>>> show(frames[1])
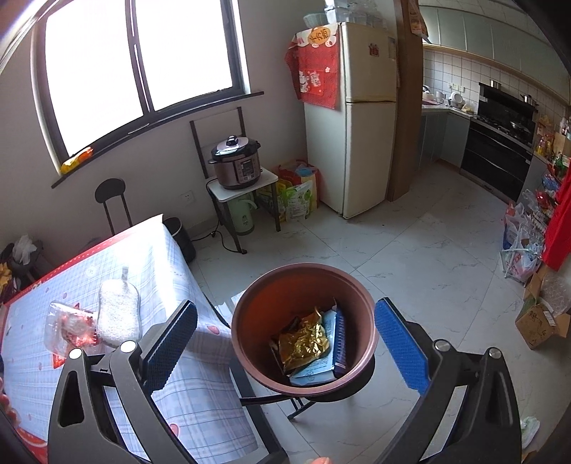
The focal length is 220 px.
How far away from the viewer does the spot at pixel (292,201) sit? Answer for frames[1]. Estimated at 155 cm.
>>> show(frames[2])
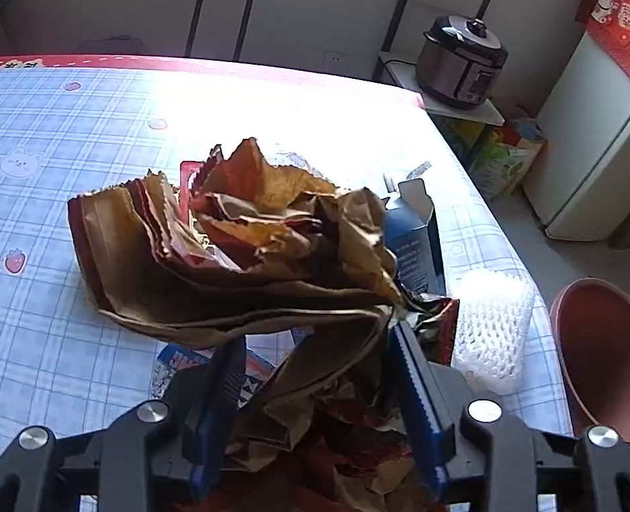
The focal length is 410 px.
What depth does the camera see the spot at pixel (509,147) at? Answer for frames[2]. Looks like 152 cm.
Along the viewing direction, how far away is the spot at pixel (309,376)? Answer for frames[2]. About 10 cm.
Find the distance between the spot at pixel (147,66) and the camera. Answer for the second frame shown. Depth: 57 cm.
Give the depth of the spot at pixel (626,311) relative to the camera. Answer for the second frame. That's 52 cm.
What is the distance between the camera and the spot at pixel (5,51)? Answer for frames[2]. Around 98 cm.
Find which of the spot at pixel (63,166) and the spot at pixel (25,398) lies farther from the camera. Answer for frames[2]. Looks like the spot at pixel (63,166).
